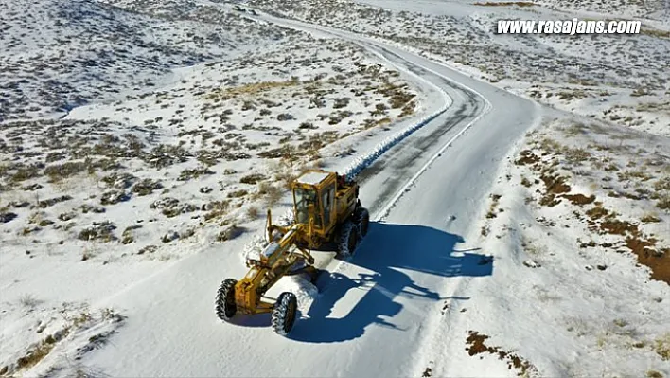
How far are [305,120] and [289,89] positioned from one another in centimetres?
970

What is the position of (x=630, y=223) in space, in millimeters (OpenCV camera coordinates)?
(9924, 1143, 15836)

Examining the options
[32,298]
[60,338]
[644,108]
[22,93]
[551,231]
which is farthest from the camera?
[22,93]

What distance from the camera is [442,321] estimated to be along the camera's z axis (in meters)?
12.5

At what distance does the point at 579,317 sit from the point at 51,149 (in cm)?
3066

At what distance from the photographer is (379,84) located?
45.2 m

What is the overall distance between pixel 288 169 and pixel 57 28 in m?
55.7

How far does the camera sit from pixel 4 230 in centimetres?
1889

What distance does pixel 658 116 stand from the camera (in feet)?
107

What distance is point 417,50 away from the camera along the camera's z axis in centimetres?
6181

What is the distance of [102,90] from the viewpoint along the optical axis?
47.6 metres

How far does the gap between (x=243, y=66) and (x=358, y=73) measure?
14.3m

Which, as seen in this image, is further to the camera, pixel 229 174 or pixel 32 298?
pixel 229 174

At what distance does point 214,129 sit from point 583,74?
41.1m

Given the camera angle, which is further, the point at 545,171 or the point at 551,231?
the point at 545,171

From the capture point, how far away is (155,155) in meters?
27.9

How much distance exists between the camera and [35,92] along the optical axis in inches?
1746

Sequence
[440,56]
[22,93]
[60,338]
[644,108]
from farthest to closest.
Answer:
[440,56] > [22,93] > [644,108] > [60,338]

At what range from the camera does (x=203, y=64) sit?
59.7 m

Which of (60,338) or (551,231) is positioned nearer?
(60,338)

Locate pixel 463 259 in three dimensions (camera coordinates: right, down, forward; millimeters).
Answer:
(4203, 2295, 15469)

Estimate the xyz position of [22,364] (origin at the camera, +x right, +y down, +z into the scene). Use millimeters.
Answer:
(-7415, 4150, 11188)

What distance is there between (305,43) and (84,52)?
28.1m
